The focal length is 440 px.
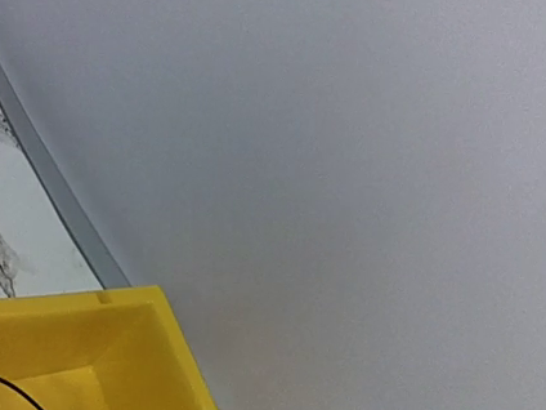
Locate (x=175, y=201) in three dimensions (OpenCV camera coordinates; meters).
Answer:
(-0.063, -0.002, 0.283)

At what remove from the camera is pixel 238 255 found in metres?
0.266

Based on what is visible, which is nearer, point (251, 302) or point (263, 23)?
point (263, 23)

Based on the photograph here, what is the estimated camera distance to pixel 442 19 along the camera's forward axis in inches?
7.62

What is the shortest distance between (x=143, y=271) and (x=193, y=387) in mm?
138

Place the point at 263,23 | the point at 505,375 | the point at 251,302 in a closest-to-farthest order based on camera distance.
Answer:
1. the point at 505,375
2. the point at 263,23
3. the point at 251,302

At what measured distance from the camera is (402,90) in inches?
8.21

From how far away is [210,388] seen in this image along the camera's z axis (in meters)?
0.291

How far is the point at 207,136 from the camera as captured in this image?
26.5 cm

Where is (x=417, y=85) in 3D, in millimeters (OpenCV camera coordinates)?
(71, -58, 205)

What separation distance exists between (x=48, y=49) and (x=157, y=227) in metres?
0.191

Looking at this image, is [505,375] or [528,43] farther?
[505,375]

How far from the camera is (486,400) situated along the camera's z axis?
20.4 cm

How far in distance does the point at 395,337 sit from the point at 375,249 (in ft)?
0.161

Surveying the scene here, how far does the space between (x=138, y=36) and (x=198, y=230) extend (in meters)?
0.139

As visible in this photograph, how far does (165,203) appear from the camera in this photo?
0.288m

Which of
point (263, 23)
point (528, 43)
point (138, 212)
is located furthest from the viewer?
point (138, 212)

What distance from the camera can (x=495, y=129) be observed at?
0.624 feet

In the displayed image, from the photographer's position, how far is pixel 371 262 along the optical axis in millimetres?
228

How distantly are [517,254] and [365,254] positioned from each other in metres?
0.079

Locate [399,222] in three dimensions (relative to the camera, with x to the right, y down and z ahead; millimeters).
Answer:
(64, 8, 218)

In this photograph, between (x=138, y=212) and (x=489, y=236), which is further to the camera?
(x=138, y=212)

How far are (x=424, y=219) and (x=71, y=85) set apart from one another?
0.278m
